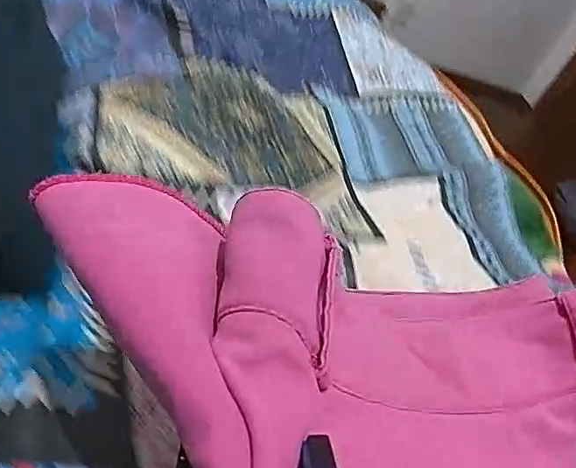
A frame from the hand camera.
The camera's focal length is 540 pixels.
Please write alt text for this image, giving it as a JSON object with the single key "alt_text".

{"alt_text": "Bright pink stitched fabric in front of a multicoloured patchwork cover, with a pale wall in the upper right corner."}

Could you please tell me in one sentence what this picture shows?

A pink piece of fabric with stitched seams, which looks like a garment, lies in front of a colourful patchwork-style cover.

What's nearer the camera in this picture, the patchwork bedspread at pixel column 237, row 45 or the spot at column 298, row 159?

the spot at column 298, row 159

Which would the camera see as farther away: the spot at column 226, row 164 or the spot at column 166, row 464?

the spot at column 226, row 164

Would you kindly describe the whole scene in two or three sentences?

A bright pink fabric item with visible seams fills the lower part of the view, with part of it folded upward. Behind it is a patchwork-patterned cover in blues, cream, olive and other colours, somewhat blurred. A pale wall and a dark brown area can be seen at the upper right.

